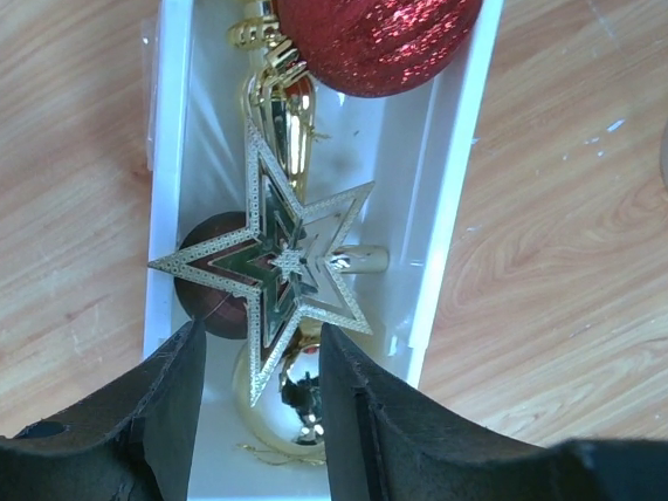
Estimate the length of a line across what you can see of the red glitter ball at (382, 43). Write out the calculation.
Real size ~ 4.6 cm
Edges: (295, 43), (460, 43)
Apparent size = 460 - 295 = 165 px
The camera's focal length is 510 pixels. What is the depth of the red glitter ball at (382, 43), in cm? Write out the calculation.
Depth = focal length * real size / apparent size = 510 * 4.6 / 165 = 14.2 cm
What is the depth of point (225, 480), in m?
0.191
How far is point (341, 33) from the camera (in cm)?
13.1
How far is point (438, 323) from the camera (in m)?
0.247
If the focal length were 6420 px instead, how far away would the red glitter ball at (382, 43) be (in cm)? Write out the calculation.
Depth = focal length * real size / apparent size = 6420 * 4.6 / 165 = 179.0 cm
